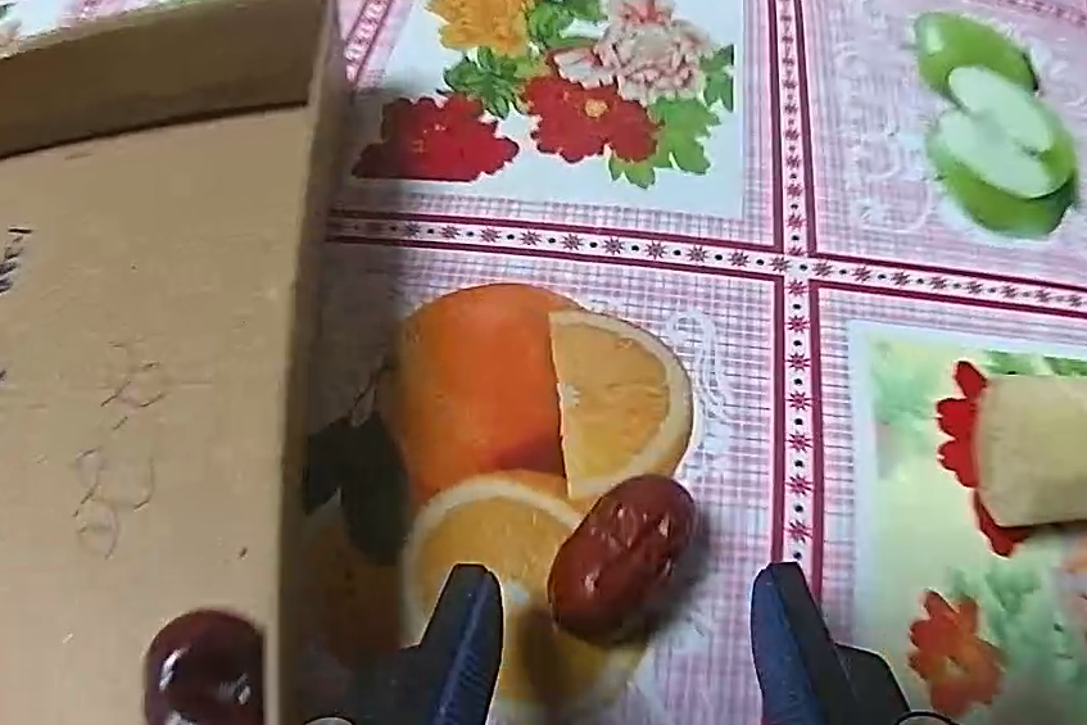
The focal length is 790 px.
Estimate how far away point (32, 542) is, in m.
0.13
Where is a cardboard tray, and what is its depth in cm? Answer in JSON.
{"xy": [23, 361], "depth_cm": 15.1}
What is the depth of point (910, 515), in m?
0.15
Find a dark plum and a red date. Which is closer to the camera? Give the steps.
Dark plum: pixel (203, 688), depth ≈ 10.3 cm
Red date: pixel (620, 556), depth ≈ 12.7 cm
Compare the depths: 10.3 < 12.7
Closer: dark plum
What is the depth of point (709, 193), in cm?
18.3
